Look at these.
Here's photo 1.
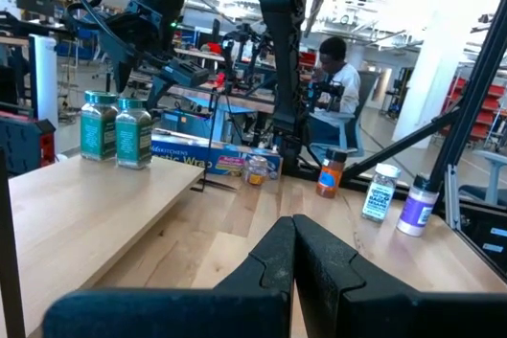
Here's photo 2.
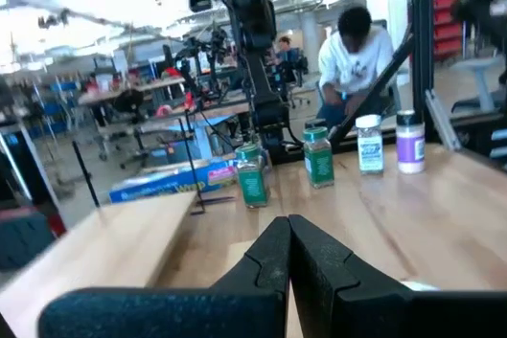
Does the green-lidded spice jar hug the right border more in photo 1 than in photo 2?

No.

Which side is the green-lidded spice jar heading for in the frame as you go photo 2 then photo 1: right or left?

Left.

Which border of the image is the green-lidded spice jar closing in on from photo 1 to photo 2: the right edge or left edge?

Right edge.

